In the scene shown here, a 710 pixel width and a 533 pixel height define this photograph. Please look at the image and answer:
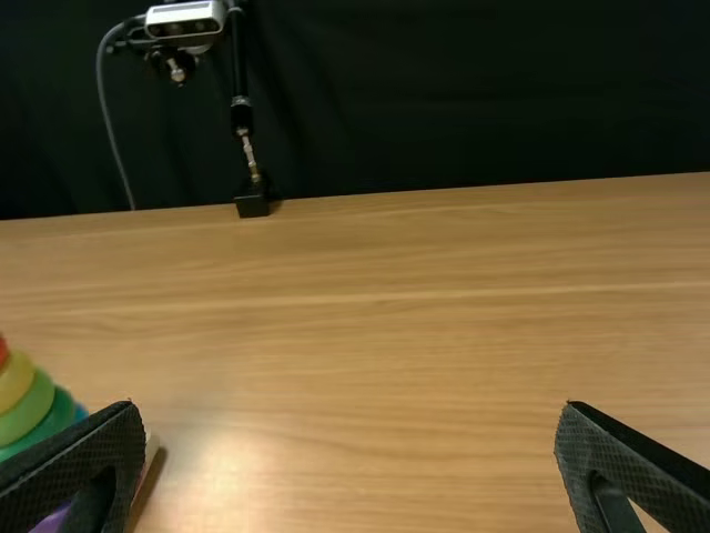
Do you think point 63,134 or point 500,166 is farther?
point 63,134

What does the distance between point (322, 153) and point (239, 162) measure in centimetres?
15.0

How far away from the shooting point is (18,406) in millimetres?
248

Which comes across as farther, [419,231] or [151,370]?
[419,231]

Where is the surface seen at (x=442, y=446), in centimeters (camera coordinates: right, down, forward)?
(7.0, 13.3, 32.0)

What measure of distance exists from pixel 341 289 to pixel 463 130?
0.370m

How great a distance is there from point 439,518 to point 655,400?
0.192 meters

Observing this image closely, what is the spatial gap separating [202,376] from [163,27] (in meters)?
0.362

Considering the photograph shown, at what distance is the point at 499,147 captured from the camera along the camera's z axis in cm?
68.9

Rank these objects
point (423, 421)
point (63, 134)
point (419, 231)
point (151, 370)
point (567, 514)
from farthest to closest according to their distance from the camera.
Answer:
point (63, 134) > point (419, 231) > point (151, 370) > point (423, 421) > point (567, 514)

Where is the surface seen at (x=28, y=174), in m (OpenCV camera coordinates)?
(-0.617, -0.181, 0.821)

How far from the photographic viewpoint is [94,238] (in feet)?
2.137

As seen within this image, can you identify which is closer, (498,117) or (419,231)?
(419,231)

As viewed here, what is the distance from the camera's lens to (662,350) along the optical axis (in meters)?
0.363

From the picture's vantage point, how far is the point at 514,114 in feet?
2.156

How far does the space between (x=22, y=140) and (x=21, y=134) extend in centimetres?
1.0

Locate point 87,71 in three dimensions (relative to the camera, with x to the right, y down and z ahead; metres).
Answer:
(-0.420, -0.317, 0.685)

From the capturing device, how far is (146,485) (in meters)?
0.325

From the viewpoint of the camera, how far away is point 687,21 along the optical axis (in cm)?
55.8

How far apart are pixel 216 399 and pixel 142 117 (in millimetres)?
574

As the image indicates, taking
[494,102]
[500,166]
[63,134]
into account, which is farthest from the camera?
[63,134]

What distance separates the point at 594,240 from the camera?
0.493m

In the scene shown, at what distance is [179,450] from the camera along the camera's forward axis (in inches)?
13.62
